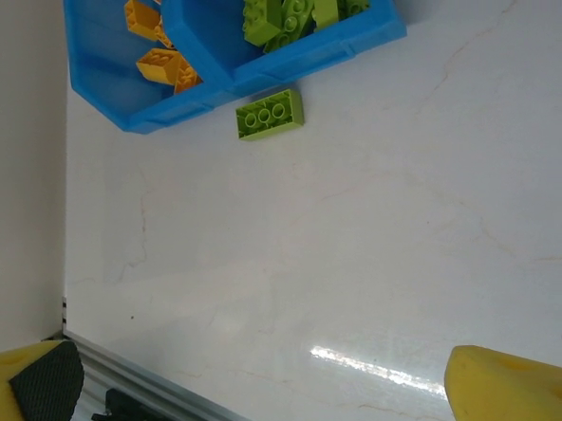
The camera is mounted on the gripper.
If the small orange-yellow studded plastic brick at (159, 65) started tipping sideways toward the lime green lego at (273, 114), which side of the small orange-yellow studded plastic brick at (159, 65), left or right as the camera sees it, would need a brace? Answer in JSON. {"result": "right"}
A person stands opposite the camera, facing it. Is 'reach right from the lime-green brick at (303, 23)' the right advice for getting the small orange-yellow studded plastic brick at (159, 65)? Answer in JSON. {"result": "yes"}
